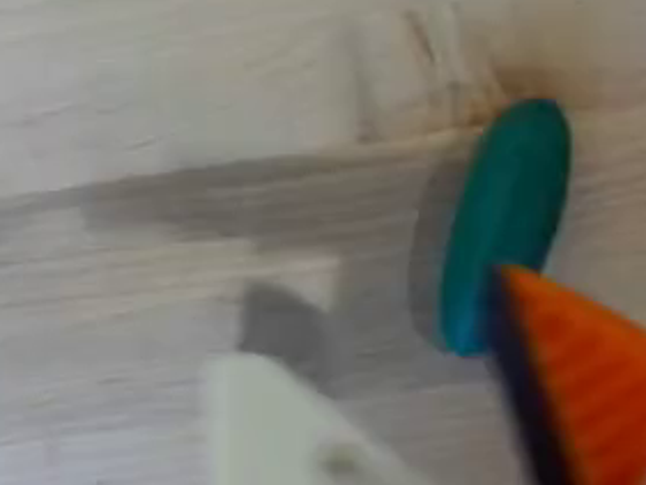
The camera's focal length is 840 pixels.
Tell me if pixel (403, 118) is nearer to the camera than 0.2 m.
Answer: No.
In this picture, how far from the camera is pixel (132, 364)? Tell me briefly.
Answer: The camera is 0.304 m from pixel (132, 364).
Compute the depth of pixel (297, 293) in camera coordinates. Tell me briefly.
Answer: Somewhere near 0.308 m.
